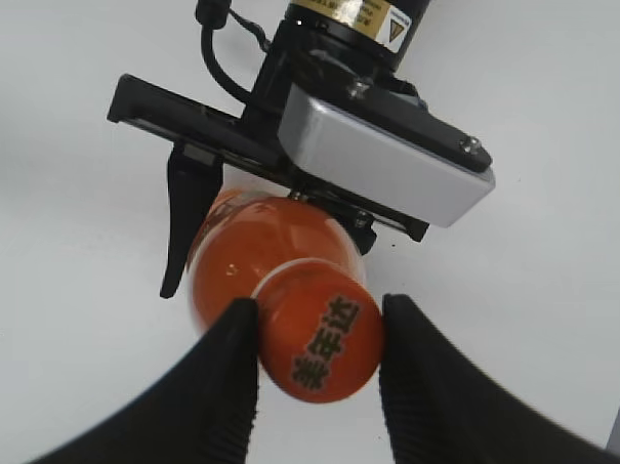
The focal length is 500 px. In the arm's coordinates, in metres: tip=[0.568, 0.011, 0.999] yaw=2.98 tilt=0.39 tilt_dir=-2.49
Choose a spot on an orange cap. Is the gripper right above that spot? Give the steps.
Orange cap: pixel (322, 343)
Going straight down, the gripper lands at: (321, 333)
Error right in the image ≈ -0.002 m
Error up in the image ≈ 0.001 m
Image right, in the arm's axes = (cos(yaw), sin(yaw)) = (cos(2.98), sin(2.98)) = (-0.987, 0.161)
Image up, in the arm's axes = (-sin(yaw), cos(yaw)) = (-0.161, -0.987)
Move = error right * image right + error up * image up = -0.002 * (-0.987, 0.161) + 0.001 * (-0.161, -0.987) = (0.002, -0.001) m
New position = tip + move = (0.568, 0.011) + (0.002, -0.001) = (0.570, 0.010) m
Distance to move = sqrt(0.002^2 + (-0.001)^2) = 0.002 m
Lined up (within 0.02 m)? 0.002 < 0.02, so yes
